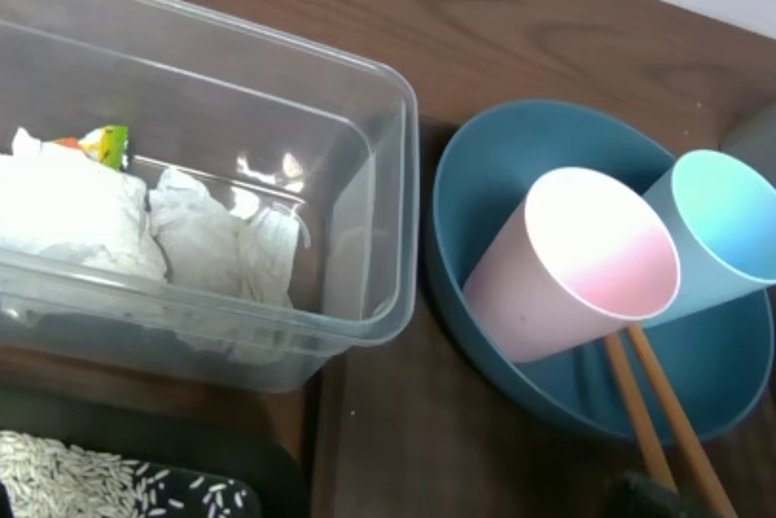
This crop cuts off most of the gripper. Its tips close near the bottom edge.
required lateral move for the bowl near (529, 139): Right
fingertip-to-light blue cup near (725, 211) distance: 33.6 cm
